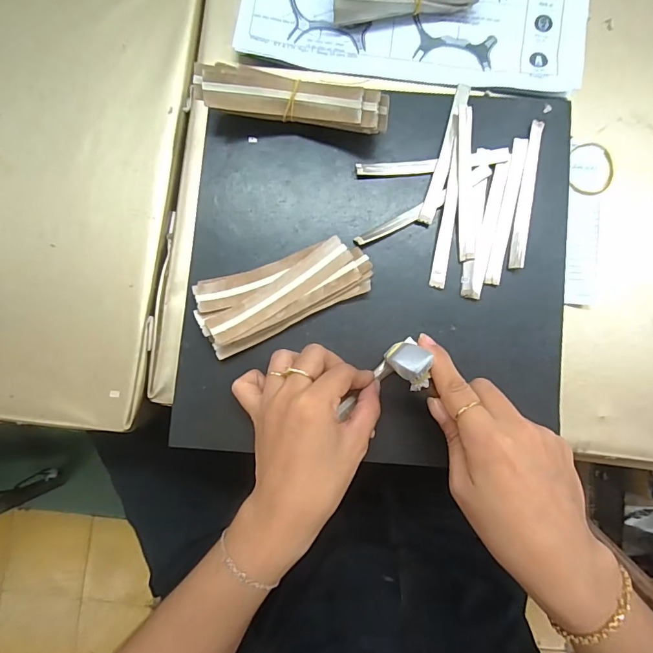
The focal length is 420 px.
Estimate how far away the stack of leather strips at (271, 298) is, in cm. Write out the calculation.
Opposite edges: (201, 331), (367, 255)
Actual size ≈ 14.1 cm
Size in pixels = √((367 - 201)² + (331 - 255)²) = 183 px
Distance = focal length · actual size / size in pixels = 420 · 14.1 / 183 = 32.4 cm
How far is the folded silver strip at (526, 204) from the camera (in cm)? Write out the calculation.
Opposite edges: (537, 120), (515, 269)
Actual size ≈ 12.1 cm
Size in pixels = √((537 - 515)² + (269 - 120)²) = 151 px
Distance = focal length · actual size / size in pixels = 420 · 12.1 / 151 = 33.7 cm
